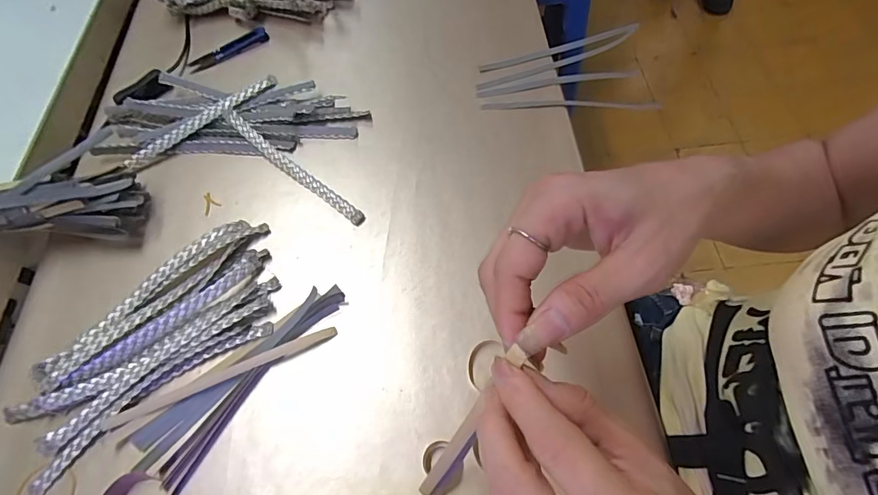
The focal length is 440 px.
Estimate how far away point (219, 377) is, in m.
0.349
